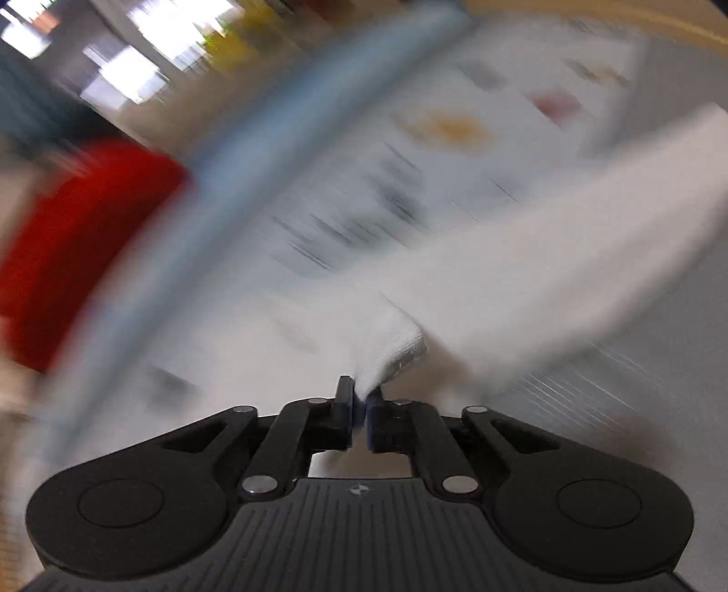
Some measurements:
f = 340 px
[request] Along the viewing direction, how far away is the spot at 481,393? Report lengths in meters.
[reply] Approximately 0.191 meters.
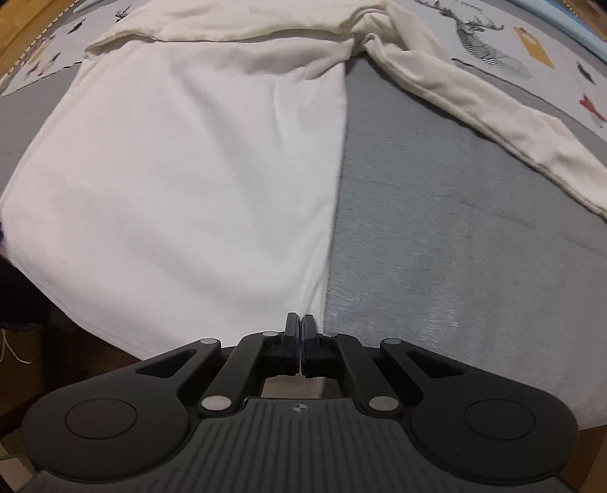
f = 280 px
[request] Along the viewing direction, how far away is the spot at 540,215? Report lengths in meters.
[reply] Approximately 0.189 meters.
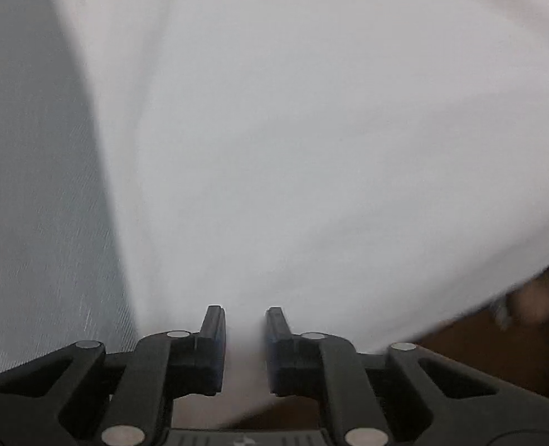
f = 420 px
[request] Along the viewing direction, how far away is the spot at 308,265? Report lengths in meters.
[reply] Approximately 0.213 meters.
